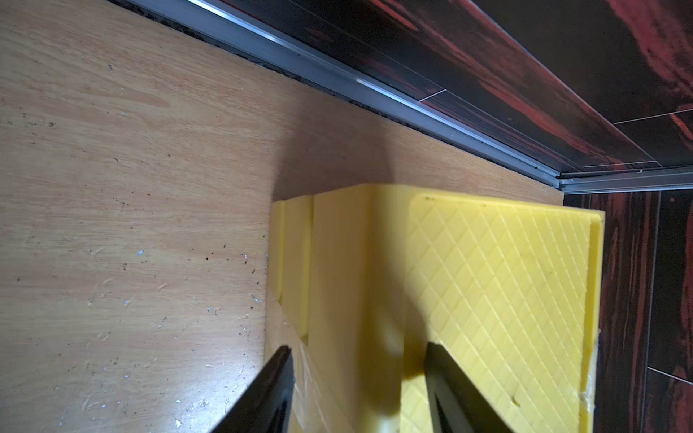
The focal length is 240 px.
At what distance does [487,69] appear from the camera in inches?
10.75

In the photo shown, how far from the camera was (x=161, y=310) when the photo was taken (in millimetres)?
230

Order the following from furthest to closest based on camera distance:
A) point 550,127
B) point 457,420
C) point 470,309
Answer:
point 550,127 → point 470,309 → point 457,420

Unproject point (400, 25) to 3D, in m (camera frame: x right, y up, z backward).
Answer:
(0.044, 0.177, -0.237)

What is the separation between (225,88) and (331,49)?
131mm

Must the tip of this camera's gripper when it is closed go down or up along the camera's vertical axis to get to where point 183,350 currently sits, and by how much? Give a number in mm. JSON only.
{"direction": "down", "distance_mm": 71}

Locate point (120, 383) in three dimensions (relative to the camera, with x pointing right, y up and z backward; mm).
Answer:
(-211, -137, -217)

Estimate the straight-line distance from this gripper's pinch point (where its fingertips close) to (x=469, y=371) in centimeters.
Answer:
4.9

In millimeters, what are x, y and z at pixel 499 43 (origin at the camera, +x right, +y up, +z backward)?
(138, 157, -232)

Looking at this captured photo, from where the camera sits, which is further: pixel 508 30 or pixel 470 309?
pixel 508 30

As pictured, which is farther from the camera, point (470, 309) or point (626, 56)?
point (626, 56)

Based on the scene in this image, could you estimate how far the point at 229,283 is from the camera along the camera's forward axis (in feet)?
0.845

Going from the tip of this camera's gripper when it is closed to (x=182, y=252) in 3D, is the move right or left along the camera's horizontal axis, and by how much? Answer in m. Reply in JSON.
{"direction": "left", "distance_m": 0.169}

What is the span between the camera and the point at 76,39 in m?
0.199

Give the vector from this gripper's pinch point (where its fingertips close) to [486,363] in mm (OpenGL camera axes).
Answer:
(58, -9, -12)

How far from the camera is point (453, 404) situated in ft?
0.210

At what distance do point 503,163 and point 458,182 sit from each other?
143 millimetres

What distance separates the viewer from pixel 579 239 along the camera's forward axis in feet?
0.481

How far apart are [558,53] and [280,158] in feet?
0.959

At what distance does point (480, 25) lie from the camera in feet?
0.707

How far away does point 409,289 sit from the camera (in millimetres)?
84

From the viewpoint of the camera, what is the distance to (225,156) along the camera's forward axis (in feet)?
0.829

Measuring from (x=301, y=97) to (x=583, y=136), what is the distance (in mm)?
438

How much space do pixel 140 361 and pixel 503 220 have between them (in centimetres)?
31.3

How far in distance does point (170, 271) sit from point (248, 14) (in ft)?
0.850

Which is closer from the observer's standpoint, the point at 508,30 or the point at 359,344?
the point at 359,344

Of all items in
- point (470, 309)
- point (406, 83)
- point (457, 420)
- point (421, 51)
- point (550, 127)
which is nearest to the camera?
point (457, 420)
